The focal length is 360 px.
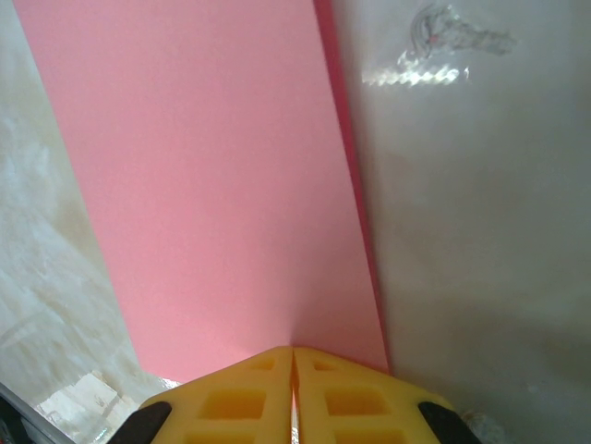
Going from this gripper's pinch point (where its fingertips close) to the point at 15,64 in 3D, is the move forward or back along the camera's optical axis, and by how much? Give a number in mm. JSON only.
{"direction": "forward", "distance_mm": 19}

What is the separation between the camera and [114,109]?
8.8 cm

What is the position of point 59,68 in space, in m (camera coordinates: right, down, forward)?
(-0.061, -0.040, 0.093)

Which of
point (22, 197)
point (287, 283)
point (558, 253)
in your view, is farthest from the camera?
point (22, 197)

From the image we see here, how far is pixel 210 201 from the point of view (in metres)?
0.08

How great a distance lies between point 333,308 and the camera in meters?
0.08

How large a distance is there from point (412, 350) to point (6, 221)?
0.18 metres

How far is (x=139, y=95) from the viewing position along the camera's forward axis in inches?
3.23

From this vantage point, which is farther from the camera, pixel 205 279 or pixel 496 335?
pixel 205 279

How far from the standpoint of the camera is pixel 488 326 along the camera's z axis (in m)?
0.06

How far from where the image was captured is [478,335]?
2.46 inches

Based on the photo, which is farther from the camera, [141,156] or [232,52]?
[141,156]

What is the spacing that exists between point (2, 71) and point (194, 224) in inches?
3.62

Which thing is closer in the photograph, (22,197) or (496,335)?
(496,335)

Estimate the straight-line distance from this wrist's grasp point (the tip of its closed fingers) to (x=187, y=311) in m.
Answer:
0.04

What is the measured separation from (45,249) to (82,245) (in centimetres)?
3.3

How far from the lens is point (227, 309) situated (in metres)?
0.09

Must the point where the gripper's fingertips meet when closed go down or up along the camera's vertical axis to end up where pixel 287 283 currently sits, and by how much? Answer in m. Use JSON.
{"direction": "up", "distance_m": 0.023}

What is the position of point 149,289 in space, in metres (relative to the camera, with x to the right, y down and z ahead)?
(-0.045, 0.019, 0.110)

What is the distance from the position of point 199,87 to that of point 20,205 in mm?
121

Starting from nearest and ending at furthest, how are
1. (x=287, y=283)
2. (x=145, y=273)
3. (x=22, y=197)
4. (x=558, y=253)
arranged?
1. (x=558, y=253)
2. (x=287, y=283)
3. (x=145, y=273)
4. (x=22, y=197)

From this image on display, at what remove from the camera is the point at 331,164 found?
64 mm

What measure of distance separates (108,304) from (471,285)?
12.6cm

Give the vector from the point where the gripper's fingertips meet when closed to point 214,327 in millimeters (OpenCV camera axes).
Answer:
(-23, -7, 7)

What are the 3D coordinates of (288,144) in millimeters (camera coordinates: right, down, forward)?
(-1, -15, 67)

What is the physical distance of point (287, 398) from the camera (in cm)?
6.5
